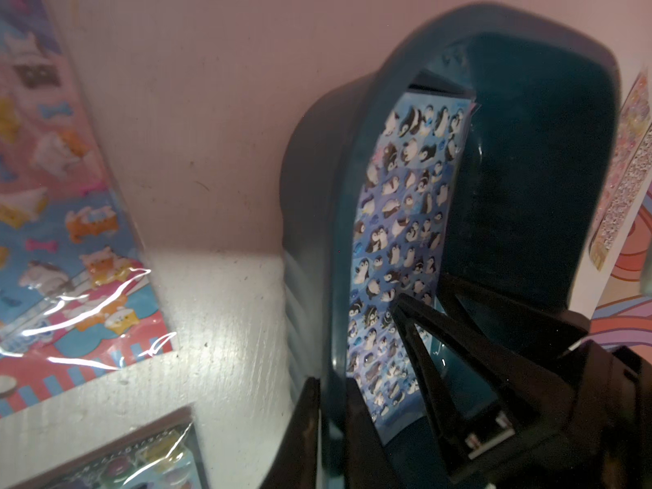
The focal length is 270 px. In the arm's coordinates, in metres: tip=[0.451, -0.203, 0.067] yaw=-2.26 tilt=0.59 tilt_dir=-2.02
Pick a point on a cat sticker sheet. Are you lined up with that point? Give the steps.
Cat sticker sheet: pixel (48, 314)
Spot straight below the gripper: (272, 320)
Gap right in the image ≈ -0.075 m
Gap up in the image ≈ 0.029 m
Image right, in the arm's axes = (cos(yaw), sin(yaw)) = (cos(-2.26), sin(-2.26)) = (-0.636, -0.772)
Image up, in the arm's axes = (-sin(yaw), cos(yaw)) = (0.772, -0.636)
Move = gap right * image right + gap up * image up = -0.075 * (-0.636, -0.772) + 0.029 * (0.772, -0.636) = (0.070, 0.039) m
New position = tip + move = (0.451, -0.203) + (0.070, 0.039) = (0.521, -0.164) m
Length of the move = sqrt(0.070^2 + 0.039^2) = 0.080 m
Lined up (within 0.02 m)? 0.080 >= 0.02, so no
